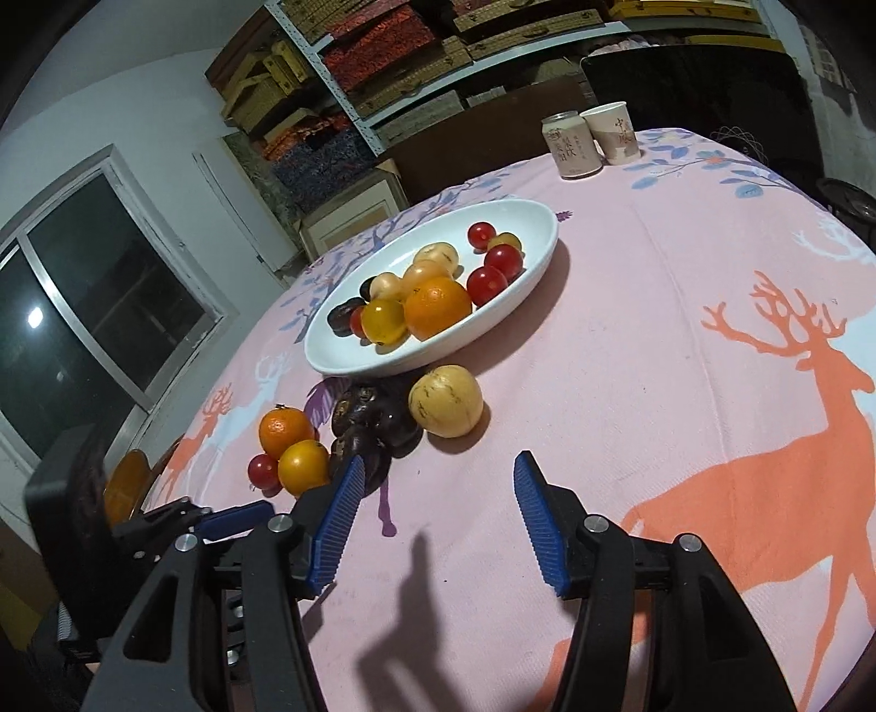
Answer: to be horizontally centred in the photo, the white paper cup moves left.
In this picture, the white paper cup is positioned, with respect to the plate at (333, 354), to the right.
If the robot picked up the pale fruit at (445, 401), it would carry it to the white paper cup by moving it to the right in the frame.
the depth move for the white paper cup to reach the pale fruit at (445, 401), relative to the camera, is closer
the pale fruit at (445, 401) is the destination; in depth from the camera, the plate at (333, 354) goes closer
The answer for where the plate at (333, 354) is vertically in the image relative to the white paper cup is down.
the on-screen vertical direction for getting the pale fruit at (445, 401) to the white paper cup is up
